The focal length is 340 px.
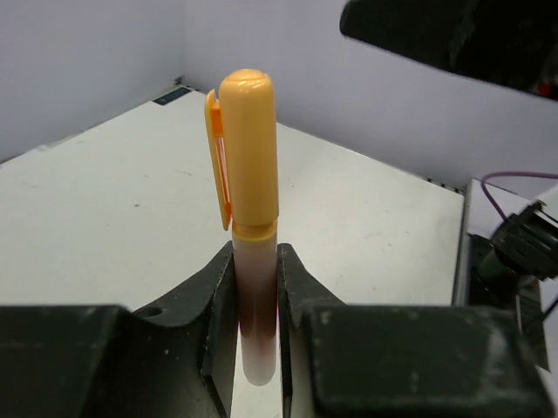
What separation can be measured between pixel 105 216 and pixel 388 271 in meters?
0.428

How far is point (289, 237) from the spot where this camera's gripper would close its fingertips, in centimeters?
38.4

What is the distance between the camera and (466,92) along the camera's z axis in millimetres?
638

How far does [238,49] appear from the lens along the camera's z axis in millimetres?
789

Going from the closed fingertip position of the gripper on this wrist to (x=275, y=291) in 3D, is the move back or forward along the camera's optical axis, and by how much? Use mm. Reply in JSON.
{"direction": "back", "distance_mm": 58}

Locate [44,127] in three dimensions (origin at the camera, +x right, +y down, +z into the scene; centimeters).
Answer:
(-41.5, -15.4, 61.5)

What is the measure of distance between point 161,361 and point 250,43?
0.830 meters

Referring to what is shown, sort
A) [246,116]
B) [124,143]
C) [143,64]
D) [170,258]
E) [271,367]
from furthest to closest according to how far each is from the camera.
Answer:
[143,64] > [124,143] > [170,258] > [246,116] > [271,367]

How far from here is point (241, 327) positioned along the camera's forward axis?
3.98 inches

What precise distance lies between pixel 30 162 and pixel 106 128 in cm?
15.3

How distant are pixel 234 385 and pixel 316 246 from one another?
0.449m

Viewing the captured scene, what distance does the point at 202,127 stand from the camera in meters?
0.722

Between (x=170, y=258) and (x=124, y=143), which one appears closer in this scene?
(x=170, y=258)

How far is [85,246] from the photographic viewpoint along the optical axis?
1.512ft

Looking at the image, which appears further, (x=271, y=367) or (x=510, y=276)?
(x=510, y=276)

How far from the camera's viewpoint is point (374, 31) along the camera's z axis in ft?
0.488

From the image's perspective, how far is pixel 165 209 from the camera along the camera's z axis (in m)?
0.533

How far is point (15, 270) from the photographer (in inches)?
16.49

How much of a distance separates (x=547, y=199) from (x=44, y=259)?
0.632 metres

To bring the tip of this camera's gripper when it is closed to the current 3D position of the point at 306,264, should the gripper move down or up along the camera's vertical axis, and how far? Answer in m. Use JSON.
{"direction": "down", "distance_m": 0.059}

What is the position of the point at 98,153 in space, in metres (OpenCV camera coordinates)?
(-0.310, -0.105, 0.607)

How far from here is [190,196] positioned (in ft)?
1.851

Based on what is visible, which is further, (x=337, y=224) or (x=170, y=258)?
(x=337, y=224)

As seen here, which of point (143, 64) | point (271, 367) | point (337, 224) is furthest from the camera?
point (143, 64)

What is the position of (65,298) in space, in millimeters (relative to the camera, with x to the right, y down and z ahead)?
(-246, 103, 404)

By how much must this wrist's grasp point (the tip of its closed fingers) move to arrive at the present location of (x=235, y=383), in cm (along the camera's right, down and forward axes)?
(-0.4, 2.8, -6.1)

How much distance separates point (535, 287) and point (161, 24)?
2.901 feet
